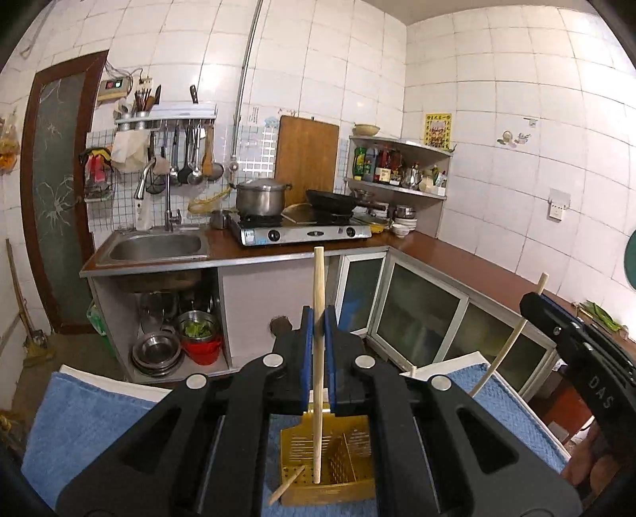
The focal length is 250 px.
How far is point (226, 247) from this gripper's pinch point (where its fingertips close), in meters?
0.98

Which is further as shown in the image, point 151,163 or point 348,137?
point 348,137

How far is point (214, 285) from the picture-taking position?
102.2 cm

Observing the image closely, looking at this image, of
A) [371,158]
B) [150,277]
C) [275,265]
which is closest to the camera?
[150,277]

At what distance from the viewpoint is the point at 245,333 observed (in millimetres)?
1143

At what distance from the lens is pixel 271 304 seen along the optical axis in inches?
45.94

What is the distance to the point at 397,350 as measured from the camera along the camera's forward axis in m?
1.35

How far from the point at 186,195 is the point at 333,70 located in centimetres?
128.4

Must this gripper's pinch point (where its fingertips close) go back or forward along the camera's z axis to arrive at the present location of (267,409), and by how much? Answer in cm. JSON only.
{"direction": "back", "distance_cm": 7.0}

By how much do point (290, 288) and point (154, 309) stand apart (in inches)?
33.59

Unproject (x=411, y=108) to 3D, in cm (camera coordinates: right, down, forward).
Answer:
(78.2, -120.8, 168.7)

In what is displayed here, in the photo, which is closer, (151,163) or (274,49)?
(151,163)

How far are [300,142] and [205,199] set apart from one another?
683 millimetres

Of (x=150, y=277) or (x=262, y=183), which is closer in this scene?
(x=150, y=277)

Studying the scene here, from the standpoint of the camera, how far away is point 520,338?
698 mm

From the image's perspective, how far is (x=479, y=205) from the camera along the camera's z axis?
132.9 cm

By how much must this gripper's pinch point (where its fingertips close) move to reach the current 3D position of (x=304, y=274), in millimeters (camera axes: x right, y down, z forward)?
(-62, 67, 1070)

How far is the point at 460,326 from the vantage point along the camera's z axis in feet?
3.18

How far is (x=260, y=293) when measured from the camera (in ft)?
3.63

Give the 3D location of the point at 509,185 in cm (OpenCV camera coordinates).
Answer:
(117.0, -41.6, 111.2)

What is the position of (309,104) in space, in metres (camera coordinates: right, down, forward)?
(-0.055, -0.971, 1.397)

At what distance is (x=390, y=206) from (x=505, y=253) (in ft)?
3.10

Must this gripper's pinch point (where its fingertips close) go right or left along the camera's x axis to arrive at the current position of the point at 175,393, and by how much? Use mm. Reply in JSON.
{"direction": "left", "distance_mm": 41}

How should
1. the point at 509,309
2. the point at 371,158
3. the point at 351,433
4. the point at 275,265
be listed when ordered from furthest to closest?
1. the point at 371,158
2. the point at 275,265
3. the point at 509,309
4. the point at 351,433

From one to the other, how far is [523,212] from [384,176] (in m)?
0.96

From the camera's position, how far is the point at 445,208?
5.158ft

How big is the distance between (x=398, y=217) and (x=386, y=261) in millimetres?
547
